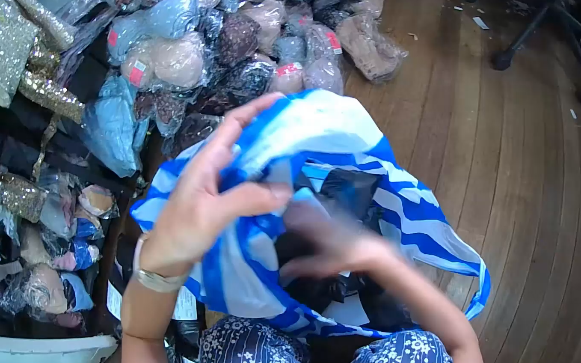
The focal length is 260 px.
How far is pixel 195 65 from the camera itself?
491 mm

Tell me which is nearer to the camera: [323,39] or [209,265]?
[209,265]

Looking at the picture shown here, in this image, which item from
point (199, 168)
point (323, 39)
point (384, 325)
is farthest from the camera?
point (323, 39)

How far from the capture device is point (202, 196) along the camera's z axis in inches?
6.33

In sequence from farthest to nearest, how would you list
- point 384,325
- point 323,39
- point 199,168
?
point 323,39, point 384,325, point 199,168

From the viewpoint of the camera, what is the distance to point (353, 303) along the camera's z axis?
1.648ft

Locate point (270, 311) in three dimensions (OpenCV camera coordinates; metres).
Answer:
(-0.021, 0.122, 0.226)

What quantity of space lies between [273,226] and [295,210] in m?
0.137

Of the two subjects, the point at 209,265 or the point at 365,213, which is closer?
the point at 209,265

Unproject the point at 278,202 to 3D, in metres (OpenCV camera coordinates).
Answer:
(-0.007, 0.013, 0.160)

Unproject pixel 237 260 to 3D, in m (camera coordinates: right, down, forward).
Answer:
(-0.038, 0.056, 0.179)

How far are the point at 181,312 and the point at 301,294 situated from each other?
16.30 inches

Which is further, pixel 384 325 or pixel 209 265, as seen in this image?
pixel 384 325

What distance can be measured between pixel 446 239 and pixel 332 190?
0.779ft

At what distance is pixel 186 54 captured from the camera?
464 millimetres

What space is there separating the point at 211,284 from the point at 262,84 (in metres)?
0.550

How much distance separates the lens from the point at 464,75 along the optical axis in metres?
0.638

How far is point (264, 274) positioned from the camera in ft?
0.661

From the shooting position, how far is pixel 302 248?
325 mm

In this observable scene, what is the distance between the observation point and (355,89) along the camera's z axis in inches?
28.65

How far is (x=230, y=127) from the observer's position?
179 millimetres

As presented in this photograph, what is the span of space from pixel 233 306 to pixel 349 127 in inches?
6.54

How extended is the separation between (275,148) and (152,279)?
0.483 feet
